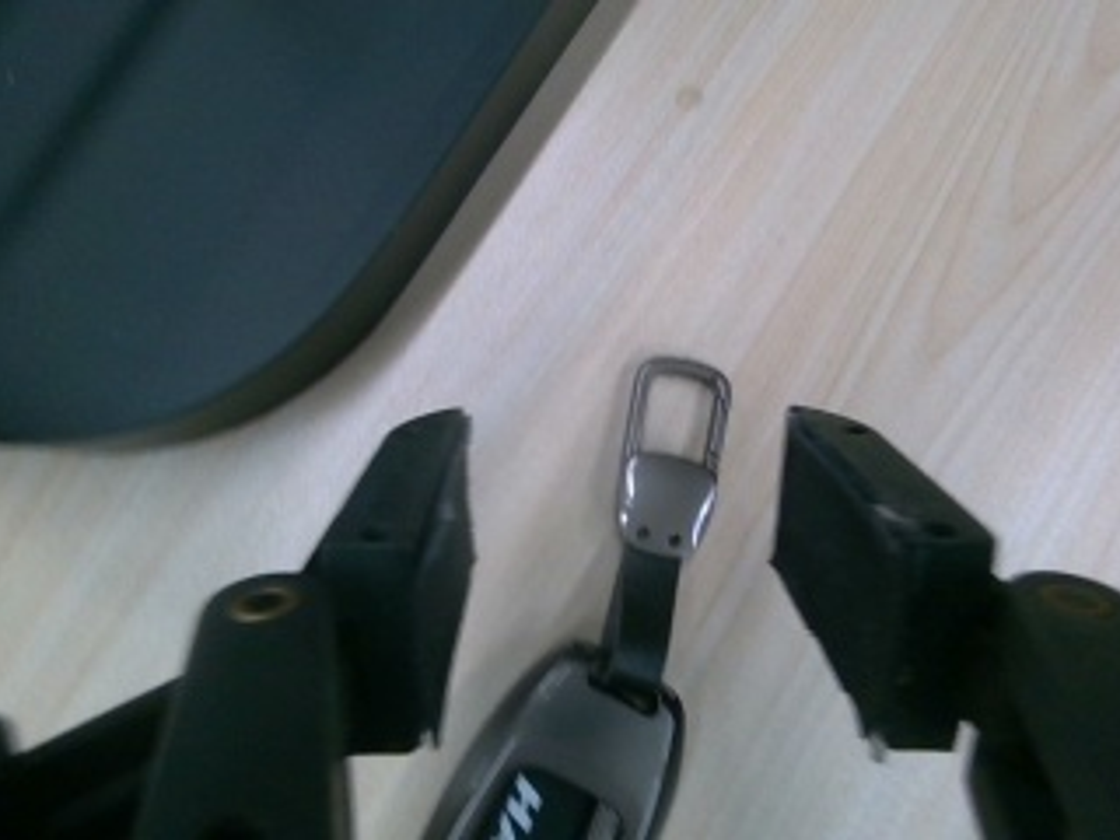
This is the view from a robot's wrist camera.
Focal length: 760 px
Is the breadth of the metal clasp seen at (670, 481) smaller than 4 cm?
A. No
B. Yes

B

Is the breadth of the dark strap seen at (642, 603) smaller than 3 cm?
A. No
B. Yes

B

how far is the dark car key fob seen at (565, 778) from the dark strap seen at (642, 603) in real life
A. 7.8 cm
B. 3.6 cm

B

